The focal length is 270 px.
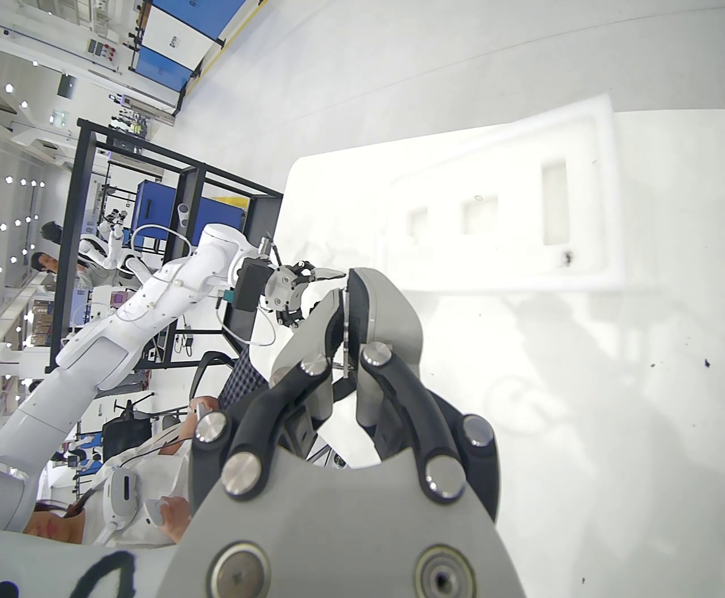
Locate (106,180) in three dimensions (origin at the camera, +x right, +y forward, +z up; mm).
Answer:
(-3375, 3523, 1456)

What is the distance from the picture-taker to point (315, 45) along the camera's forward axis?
1841 mm

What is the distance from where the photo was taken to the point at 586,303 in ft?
0.94

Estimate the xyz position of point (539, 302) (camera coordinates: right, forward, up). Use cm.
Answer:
(22.6, 31.8, -1.9)

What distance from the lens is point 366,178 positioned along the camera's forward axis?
0.53 m

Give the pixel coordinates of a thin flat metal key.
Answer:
[344, 351]

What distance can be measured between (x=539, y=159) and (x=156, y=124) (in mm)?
6125

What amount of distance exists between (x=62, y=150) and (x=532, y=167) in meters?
5.88

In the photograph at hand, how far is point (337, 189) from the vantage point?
1.954ft

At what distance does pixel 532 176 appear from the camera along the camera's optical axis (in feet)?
1.01

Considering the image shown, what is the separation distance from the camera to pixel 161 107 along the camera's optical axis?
14.393ft

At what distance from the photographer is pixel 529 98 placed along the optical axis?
86.8cm

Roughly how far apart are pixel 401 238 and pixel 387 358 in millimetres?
370

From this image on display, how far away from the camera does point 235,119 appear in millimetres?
2694

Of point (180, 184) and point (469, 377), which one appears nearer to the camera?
point (469, 377)

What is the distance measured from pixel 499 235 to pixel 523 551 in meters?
0.39

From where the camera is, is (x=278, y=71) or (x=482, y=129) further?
(x=278, y=71)

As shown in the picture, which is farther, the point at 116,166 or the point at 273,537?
the point at 116,166
